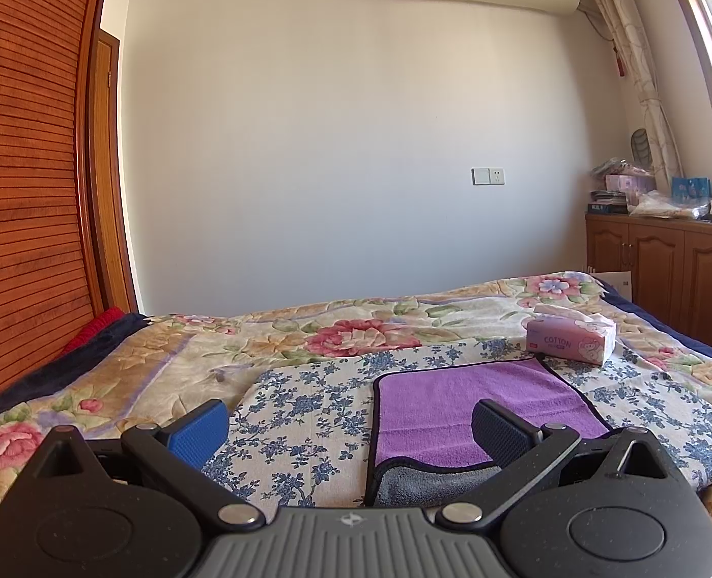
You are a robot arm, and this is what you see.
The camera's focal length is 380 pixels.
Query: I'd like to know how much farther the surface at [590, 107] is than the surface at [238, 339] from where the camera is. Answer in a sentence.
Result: It's 75 centimeters farther away.
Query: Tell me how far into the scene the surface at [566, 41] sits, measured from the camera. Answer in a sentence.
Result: That's 161 centimeters.
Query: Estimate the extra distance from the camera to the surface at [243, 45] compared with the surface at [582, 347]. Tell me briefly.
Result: About 109 centimeters further away.
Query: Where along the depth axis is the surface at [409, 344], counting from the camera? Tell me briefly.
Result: Roughly 81 centimeters.
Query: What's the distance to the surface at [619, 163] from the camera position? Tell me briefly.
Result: About 150 centimeters.
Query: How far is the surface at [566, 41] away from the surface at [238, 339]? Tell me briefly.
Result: Straight line: 231 centimeters.
